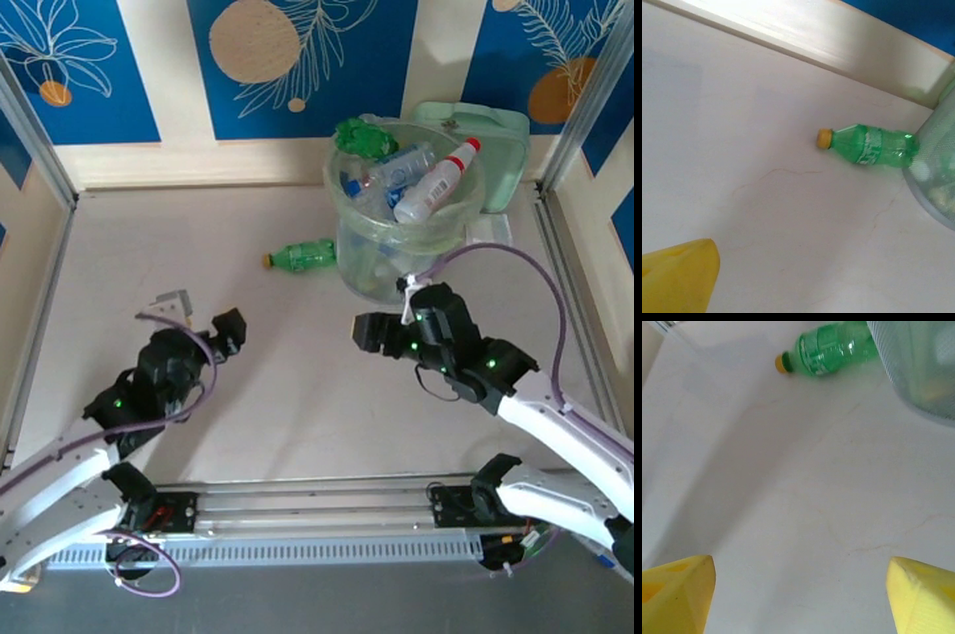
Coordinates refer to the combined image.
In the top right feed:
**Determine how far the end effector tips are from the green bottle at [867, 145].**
It's 29.3 centimetres.

